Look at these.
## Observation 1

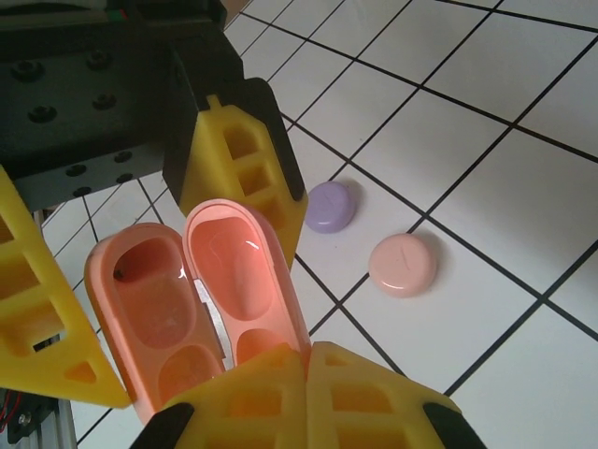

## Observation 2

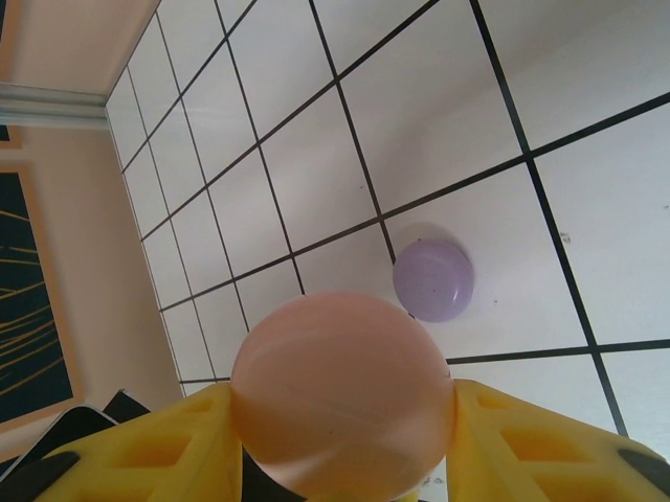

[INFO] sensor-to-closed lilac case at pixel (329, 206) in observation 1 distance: 323 mm.
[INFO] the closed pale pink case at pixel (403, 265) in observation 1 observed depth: 266 mm.
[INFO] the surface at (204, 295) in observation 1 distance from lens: 96 mm.
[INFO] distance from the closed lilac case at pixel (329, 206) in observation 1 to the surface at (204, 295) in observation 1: 236 mm.
